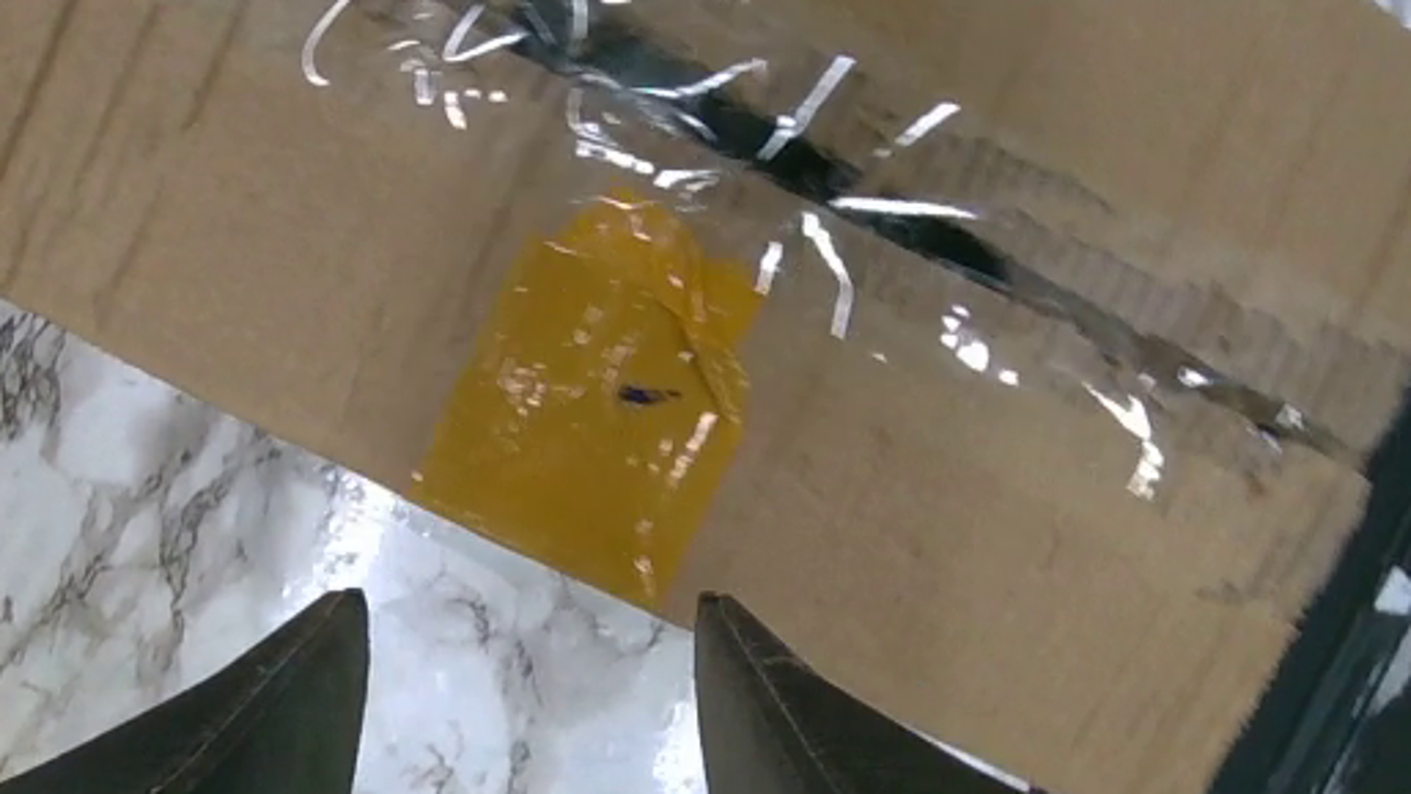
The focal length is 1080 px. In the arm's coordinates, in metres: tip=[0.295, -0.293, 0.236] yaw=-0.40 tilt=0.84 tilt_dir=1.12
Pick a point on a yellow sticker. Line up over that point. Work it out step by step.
Yellow sticker: at (586, 438)
Spot straight below the gripper: (525, 581)
Gap right in the image ≈ 0.010 m
Gap up in the image ≈ 0.025 m
Image right, in the arm's axes = (cos(yaw), sin(yaw)) = (cos(-0.40), sin(-0.40)) = (0.921, -0.389)
Image up, in the arm's axes = (-sin(yaw), cos(yaw)) = (0.389, 0.921)
Move = gap right × image right + gap up × image up = 0.010 × (0.921, -0.389) + 0.025 × (0.389, 0.921) = (0.019, 0.019) m
Target = tip + move = (0.295, -0.293) + (0.019, 0.019) = (0.314, -0.274) m
Distance to move = √(0.019² + 0.019²) = 0.027 m
Lined up to begin with (within 0.02 m)? 0.027 ≥ 0.02, so no
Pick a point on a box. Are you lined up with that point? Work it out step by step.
Box: at (1044, 506)
Spot straight below the gripper: (525, 581)
Gap right in the image ≈ 0.091 m
Gap up in the image ≈ 0.013 m
Image right, in the arm's axes = (cos(yaw), sin(yaw)) = (cos(-0.40), sin(-0.40)) = (0.921, -0.389)
Image up, in the arm's axes = (-sin(yaw), cos(yaw)) = (0.389, 0.921)
Move = gap right × image right + gap up × image up = 0.091 × (0.921, -0.389) + 0.013 × (0.389, 0.921) = (0.089, -0.023) m
Target = tip + move = (0.295, -0.293) + (0.089, -0.023) = (0.384, -0.316) m
Distance to move = √(0.089² + (-0.023)²) = 0.092 m
Lined up (within 0.02 m)? 0.092 ≥ 0.02, so no
